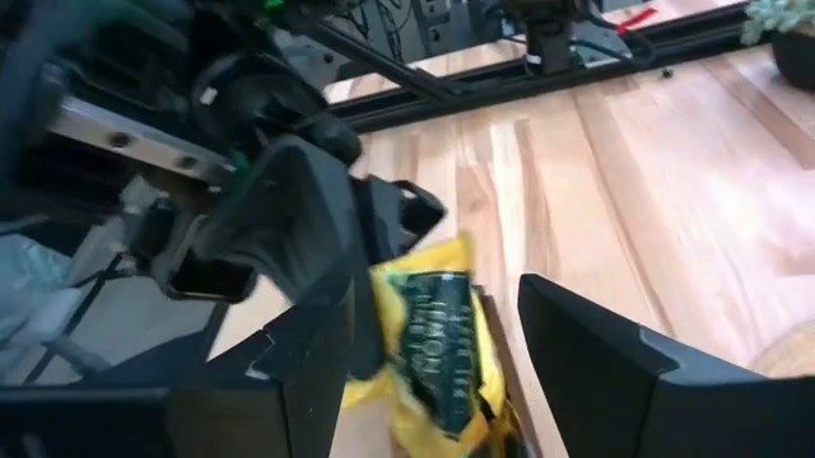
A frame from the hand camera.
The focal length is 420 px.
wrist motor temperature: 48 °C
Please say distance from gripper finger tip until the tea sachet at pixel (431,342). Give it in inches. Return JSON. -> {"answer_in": 0.6}
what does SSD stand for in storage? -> Solid-state drive
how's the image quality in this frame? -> It's fairly soft, with the arm on the left blurry and bright glare on the wood at right.
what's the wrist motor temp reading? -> 48 °C
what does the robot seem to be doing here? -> It looks like it's handling a small yellow packet with two grippers, maybe passing it from one to the other.
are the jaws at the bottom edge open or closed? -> Open, with a gap between them
